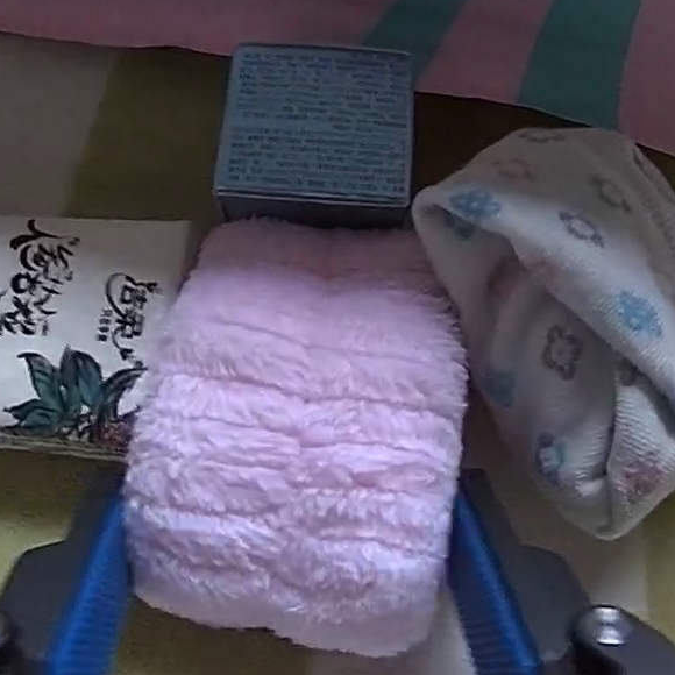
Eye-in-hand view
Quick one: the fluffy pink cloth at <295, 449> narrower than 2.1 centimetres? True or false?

False

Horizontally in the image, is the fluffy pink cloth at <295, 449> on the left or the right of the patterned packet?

Right

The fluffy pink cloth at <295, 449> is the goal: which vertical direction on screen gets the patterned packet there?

Down

